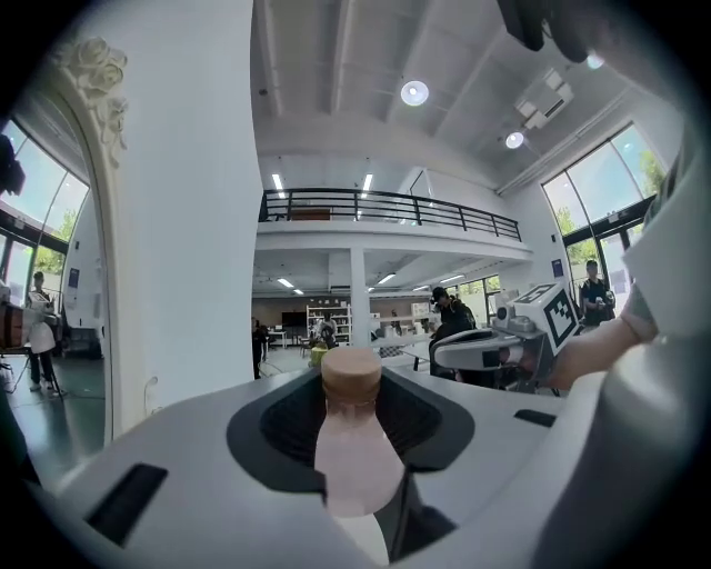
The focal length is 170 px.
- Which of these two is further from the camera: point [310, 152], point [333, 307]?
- It would be point [333, 307].
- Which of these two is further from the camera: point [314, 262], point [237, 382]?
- It would be point [314, 262].
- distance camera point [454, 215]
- Roughly 3.49 m from the viewpoint.
